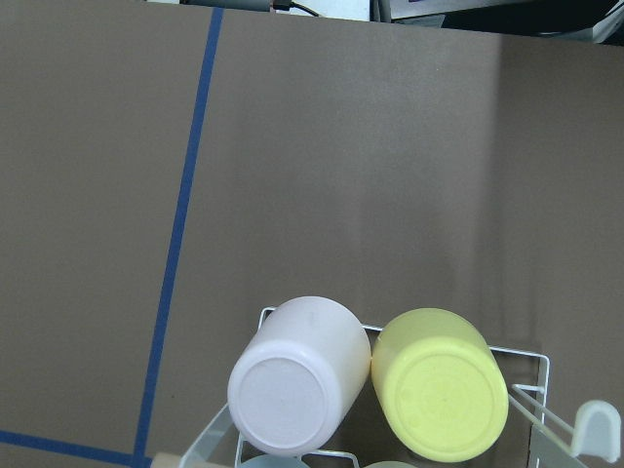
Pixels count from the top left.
What depth would a depth sensor at the camera report for the spot at (x=35, y=61)?
[A] 0.810 m
[B] 0.415 m
B

How far away from the viewer does the spot at (x=268, y=452) sit?
[A] 0.310 m
[B] 0.219 m
B

Find out if the spot at (x=67, y=388) is farther than 0.7 m from the camera
[A] No
[B] Yes
A

Which one is more in the foreground, the spot at (x=497, y=423) or the spot at (x=556, y=60)?
[A] the spot at (x=556, y=60)
[B] the spot at (x=497, y=423)
B

For this image, is the camera closer to the spot at (x=407, y=31) or not, when compared with the spot at (x=318, y=320)?
[A] Yes
[B] No
B

Judging from the image, how far is the spot at (x=268, y=452) from the spot at (x=497, y=423)?
[A] 0.109 m
[B] 0.075 m
A

How distant is the spot at (x=556, y=60) from the spot at (x=35, y=61)?
[A] 0.953 m
[B] 0.465 m
B

Distance, the spot at (x=318, y=320) to the spot at (x=407, y=31)?
[A] 0.563 m
[B] 0.279 m
[C] 0.139 m
[D] 1.133 m
B

